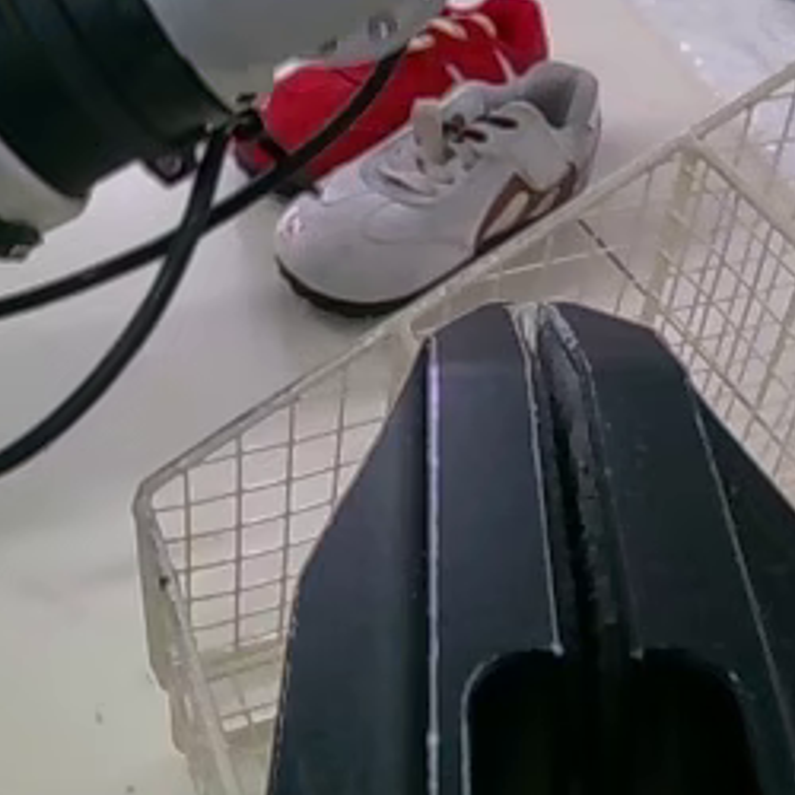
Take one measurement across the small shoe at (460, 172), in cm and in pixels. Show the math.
True size ≈ 16.1 cm
Opposite edges: (290, 281), (596, 87)
Apparent size = sqrt((596 - 290)^2 + (281 - 87)^2) = 362 px
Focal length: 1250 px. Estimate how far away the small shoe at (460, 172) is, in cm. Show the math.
Depth = focal length * true size / apparent size = 1250 * 16.1 / 362 = 55.6 cm
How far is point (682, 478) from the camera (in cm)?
7.2
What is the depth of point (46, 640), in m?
0.379
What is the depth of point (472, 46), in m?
0.575
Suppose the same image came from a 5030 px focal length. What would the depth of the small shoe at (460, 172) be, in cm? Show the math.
Depth = focal length * true size / apparent size = 5030 * 16.1 / 362 = 223.7 cm
